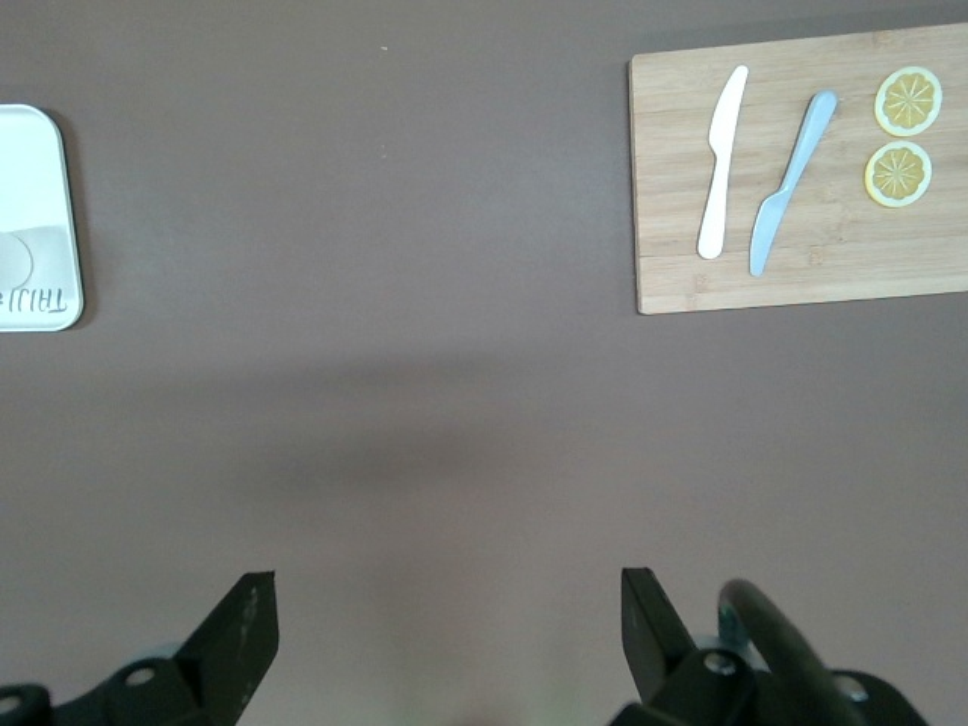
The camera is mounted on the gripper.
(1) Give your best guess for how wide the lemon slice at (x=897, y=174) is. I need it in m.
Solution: 0.061 m
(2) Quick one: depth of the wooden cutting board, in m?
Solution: 0.555 m
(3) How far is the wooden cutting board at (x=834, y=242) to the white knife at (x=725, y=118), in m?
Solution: 0.158 m
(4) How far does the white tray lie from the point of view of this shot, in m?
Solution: 0.595 m
